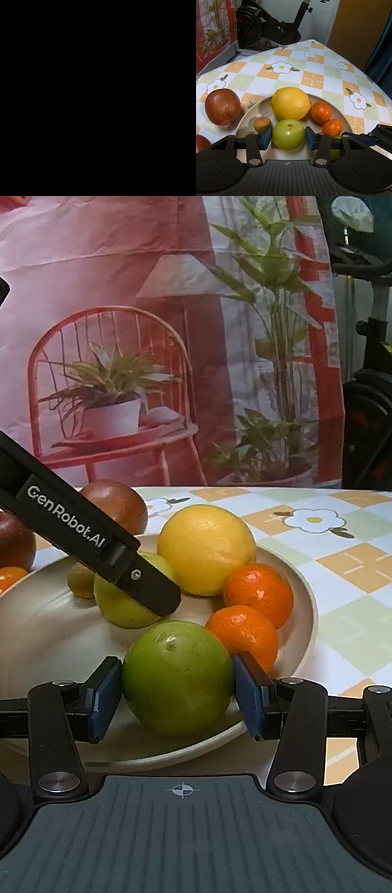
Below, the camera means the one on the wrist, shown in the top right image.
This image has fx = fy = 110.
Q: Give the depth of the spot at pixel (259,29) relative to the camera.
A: 93.9 centimeters
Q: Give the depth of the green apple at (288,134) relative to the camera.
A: 12.8 centimeters
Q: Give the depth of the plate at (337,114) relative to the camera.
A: 19.4 centimeters
